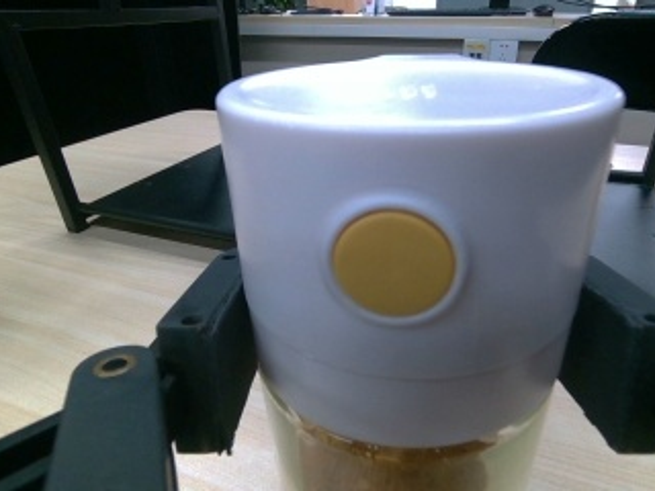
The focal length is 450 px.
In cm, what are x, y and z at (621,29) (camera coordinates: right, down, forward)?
(51.9, -38.2, 74.4)

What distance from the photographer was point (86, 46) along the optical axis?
4.544 ft

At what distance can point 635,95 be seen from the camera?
0.81 metres

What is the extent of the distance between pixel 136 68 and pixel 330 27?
0.68 metres

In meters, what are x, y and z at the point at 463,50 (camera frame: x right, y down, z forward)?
(0.451, -0.647, 1.439)

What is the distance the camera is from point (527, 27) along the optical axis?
52.49 inches

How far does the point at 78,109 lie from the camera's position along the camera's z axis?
1.40m

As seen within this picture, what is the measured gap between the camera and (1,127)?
123.3 centimetres

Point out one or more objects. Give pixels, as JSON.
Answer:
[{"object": "jar", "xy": [418, 254]}]

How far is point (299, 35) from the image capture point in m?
1.62

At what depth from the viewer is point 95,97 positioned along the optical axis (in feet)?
4.71

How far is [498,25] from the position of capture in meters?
1.37
